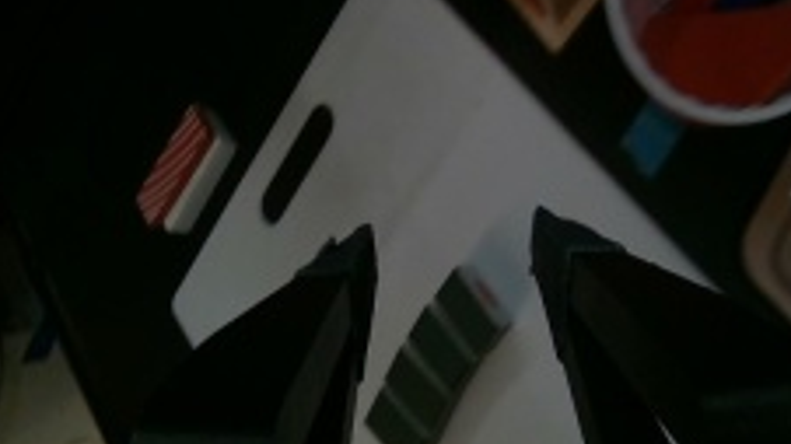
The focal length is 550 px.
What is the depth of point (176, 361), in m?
0.410
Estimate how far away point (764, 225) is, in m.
0.293
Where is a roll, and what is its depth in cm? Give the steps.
Location: (442, 372)
Endpoints: (401, 346), (467, 385)
Size in pixels = sqrt((467 - 401)^2 + (385 - 346)^2) = 77 px
Actual size ≈ 4.1 cm
Depth = focal length * actual size / size in pixels = 550 * 4.1 / 77 = 29.3 cm
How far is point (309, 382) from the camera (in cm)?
8.8
